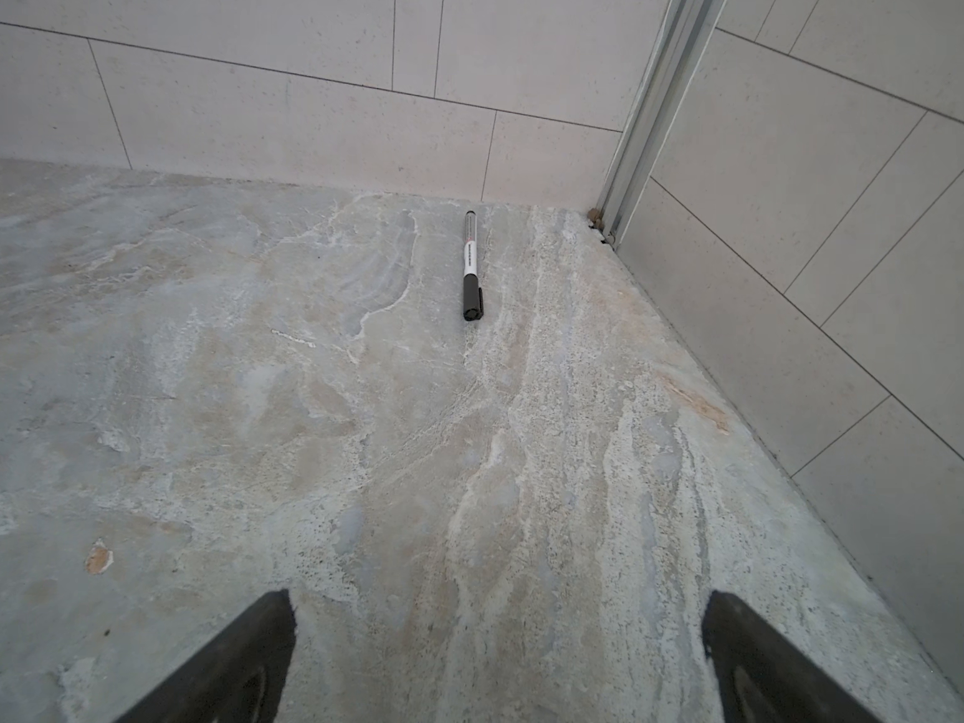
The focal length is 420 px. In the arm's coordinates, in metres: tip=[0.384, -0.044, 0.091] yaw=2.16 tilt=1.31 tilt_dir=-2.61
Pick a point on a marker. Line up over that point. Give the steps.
Marker: pixel (473, 293)
Going straight down, the gripper lands at: (452, 701)
Gap right in the image ~ -0.003 m
Gap up in the image ~ 0.224 m
Image right, in the arm's axes = (cos(yaw), sin(yaw)) = (cos(2.16), sin(2.16)) = (-0.556, 0.831)
Image up, in the arm's axes = (-sin(yaw), cos(yaw)) = (-0.831, -0.556)
Move = gap right * image right + gap up * image up = -0.003 * (-0.556, 0.831) + 0.224 * (-0.831, -0.556) = (-0.184, -0.127) m
New position = tip + move = (0.384, -0.044) + (-0.184, -0.127) = (0.200, -0.171) m
Length of the move = sqrt((-0.184)**2 + (-0.127)**2) = 0.224 m
Lined up to begin with (within 0.02 m)? 0.224 >= 0.02, so no
